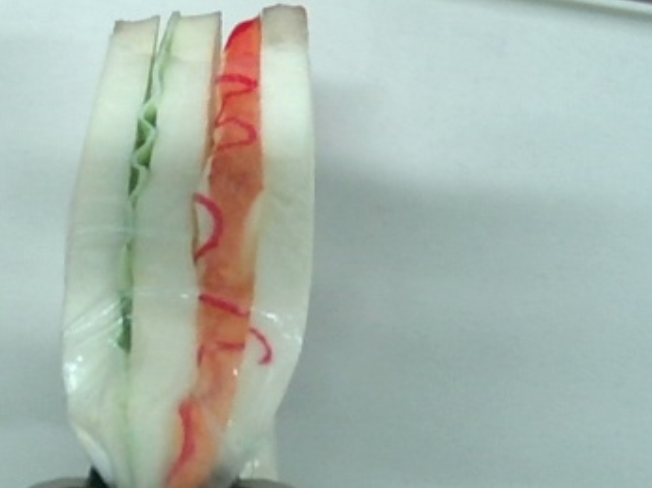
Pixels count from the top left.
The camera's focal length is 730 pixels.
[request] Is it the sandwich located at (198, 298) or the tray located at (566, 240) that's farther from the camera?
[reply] The tray.
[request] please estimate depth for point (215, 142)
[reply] Roughly 14.0 cm.
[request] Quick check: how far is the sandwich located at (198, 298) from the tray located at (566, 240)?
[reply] Roughly 20.9 cm.
